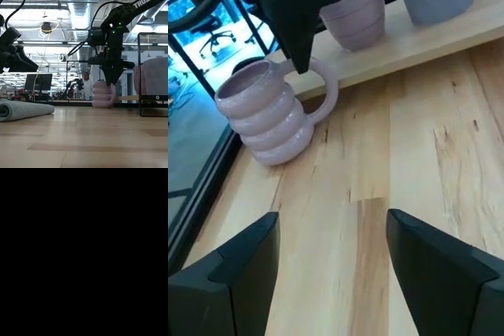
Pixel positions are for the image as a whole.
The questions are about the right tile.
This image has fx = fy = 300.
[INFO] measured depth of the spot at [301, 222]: 11.6 inches
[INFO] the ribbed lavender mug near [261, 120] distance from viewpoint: 12.8 inches
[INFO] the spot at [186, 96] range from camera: 139.6 inches
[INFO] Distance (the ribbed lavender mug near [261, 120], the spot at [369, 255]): 7.2 inches
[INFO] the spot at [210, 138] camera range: 97.1 inches
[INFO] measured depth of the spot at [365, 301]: 8.7 inches
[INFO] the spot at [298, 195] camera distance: 12.8 inches
